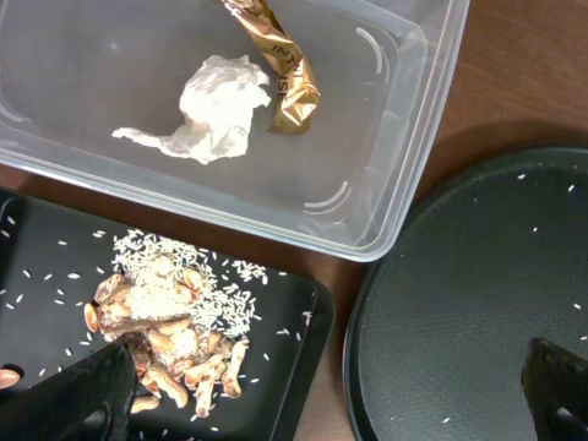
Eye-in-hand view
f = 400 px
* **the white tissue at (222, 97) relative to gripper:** 7.2cm left, then 3.1cm up, then 19.9cm forward.
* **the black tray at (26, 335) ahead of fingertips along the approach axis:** 16.5cm.
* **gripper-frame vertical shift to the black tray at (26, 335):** 14.3cm down.
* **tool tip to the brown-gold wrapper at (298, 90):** 23.1cm.
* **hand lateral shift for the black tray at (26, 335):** 23.9cm left.
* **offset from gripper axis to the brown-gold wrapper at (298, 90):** 2.5cm left, then 3.1cm up.
